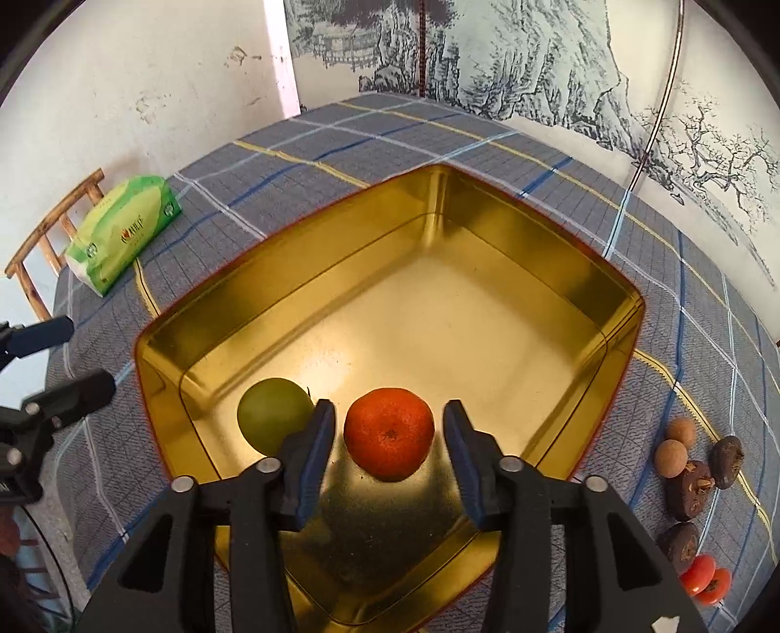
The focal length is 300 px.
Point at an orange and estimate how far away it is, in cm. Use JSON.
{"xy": [388, 425], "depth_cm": 11.4}
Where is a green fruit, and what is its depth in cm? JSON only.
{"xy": [274, 407], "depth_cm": 11.6}
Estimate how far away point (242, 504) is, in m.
0.06
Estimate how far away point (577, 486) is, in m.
0.06
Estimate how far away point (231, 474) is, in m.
0.13
